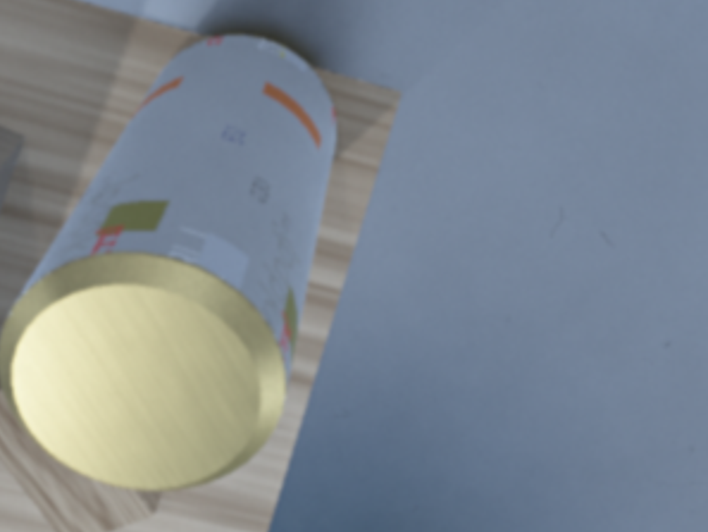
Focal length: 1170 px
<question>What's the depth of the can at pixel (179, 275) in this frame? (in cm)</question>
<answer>21.0</answer>
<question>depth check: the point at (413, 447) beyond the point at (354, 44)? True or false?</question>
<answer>true</answer>
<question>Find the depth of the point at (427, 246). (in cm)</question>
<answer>35.5</answer>
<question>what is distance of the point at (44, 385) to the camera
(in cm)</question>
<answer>22.0</answer>
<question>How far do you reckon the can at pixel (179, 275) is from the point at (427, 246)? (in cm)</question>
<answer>15.4</answer>
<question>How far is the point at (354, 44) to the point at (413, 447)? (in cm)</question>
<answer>14.0</answer>
